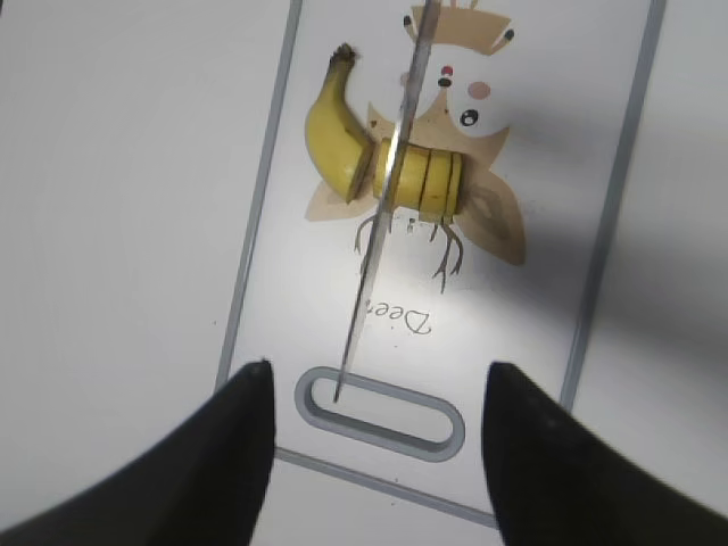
I need the approach-axis distance from the fingertips to the blade at pixel (400, 137). In centimetres, please.
23.2 centimeters.
For alignment with the banana at pixel (339, 145), would you move the gripper left or right?
Left.
What forward advance puts the fingertips level with the banana at pixel (339, 145) in centimetres?
22.1 centimeters.
pointing at the blade at pixel (400, 137): required horizontal and vertical move
In centimetres, please.
Right 1.6 centimeters; up 2.3 centimeters.
